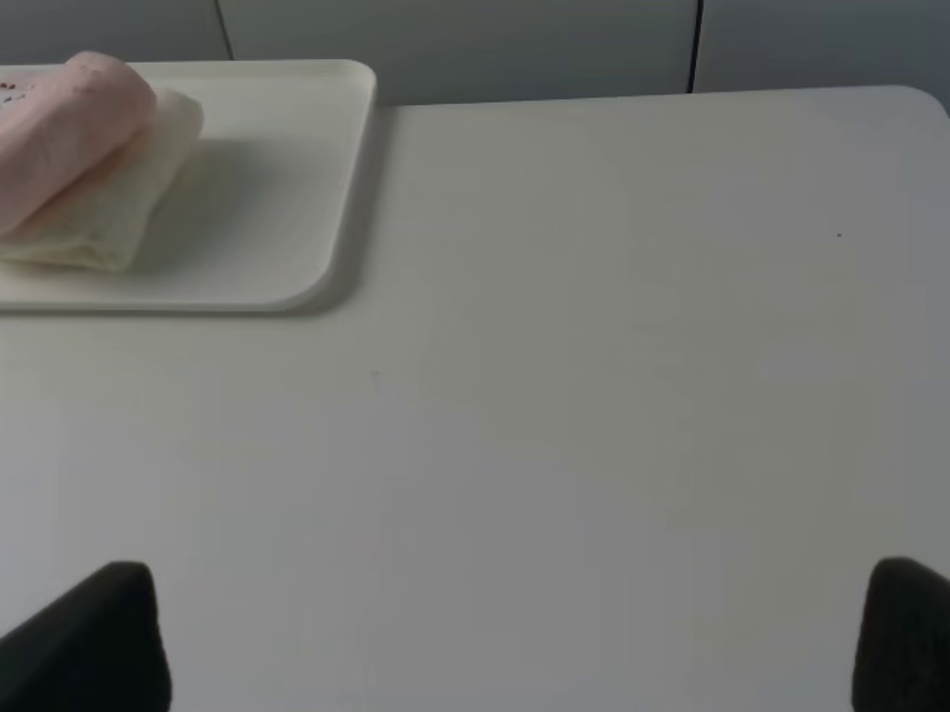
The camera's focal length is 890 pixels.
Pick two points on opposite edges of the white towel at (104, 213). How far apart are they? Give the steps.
True size: about 13.4 cm
Endpoints: (52, 263), (202, 123)
Size in pixels = sqrt((202 - 52)^2 + (263 - 123)^2) = 205 px
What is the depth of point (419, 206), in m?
0.546
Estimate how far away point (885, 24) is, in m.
0.623
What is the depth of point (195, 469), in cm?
43.4
